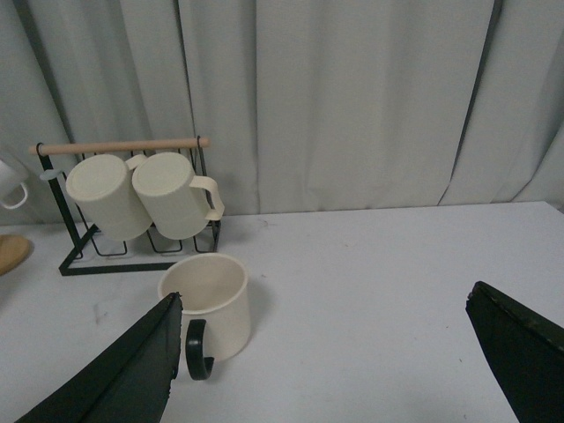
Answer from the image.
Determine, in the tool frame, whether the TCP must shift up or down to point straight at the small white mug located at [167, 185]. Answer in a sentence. Move down.
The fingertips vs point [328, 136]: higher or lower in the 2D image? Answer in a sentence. In the 2D image, the fingertips appear lower than point [328, 136].
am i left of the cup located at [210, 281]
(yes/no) No
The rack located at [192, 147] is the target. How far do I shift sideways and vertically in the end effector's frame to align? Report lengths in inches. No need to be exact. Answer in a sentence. It's 5 inches to the left and 4 inches down in the gripper's frame.
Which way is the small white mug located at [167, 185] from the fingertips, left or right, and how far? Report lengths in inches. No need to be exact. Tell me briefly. From here, 6 inches to the left.
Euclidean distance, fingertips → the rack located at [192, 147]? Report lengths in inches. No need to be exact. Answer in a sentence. That's about 17 inches.
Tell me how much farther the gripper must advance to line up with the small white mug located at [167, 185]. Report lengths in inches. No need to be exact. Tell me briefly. About 12 inches along the axis.
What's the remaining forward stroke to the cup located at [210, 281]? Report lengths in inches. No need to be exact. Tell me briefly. Still 10 inches.
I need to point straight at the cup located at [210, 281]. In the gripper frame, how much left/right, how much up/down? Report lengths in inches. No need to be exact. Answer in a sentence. To center the cup located at [210, 281] on the tool axis, the gripper moves 4 inches to the left and 8 inches down.
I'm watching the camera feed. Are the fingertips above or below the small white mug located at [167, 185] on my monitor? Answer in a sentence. In the picture, the fingertips are below the small white mug located at [167, 185].
